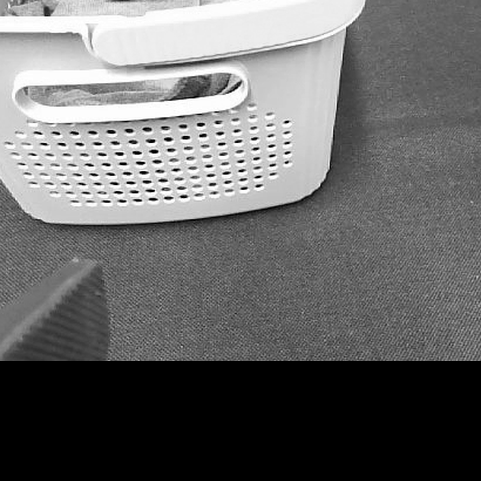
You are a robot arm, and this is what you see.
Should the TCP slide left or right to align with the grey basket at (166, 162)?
left
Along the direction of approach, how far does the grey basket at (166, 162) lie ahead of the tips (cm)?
23.0
